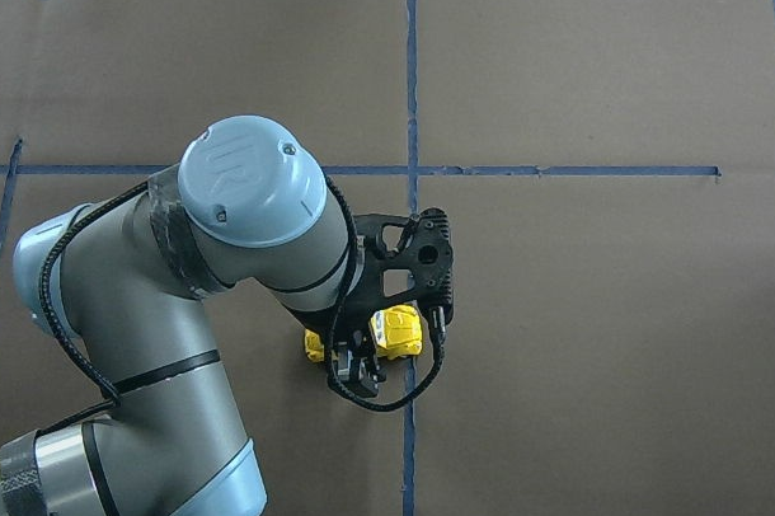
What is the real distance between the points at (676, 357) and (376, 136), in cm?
36.9
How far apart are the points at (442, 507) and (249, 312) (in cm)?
25.8
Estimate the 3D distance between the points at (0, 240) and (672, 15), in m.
0.735
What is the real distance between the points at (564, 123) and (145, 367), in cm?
54.3
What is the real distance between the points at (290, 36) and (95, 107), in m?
0.216
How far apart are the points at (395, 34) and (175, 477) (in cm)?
58.2
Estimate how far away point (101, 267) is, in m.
0.528
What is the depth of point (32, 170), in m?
0.894
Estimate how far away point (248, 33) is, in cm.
95.3
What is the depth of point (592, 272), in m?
0.860
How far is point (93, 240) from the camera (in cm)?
52.9
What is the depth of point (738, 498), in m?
0.788
